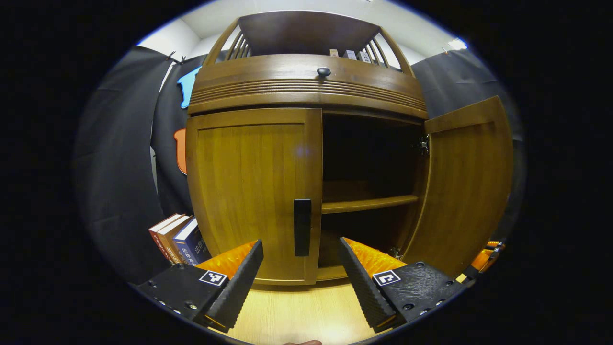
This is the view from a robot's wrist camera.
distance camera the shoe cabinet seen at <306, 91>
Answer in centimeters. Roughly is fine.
23 centimeters.
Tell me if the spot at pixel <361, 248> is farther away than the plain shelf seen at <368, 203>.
No.
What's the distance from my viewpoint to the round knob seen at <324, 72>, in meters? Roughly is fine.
0.22 meters.
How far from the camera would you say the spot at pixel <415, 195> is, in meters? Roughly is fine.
0.31 meters.
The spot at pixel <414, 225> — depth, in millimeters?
307 millimeters.
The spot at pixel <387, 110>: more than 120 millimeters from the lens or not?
Yes.
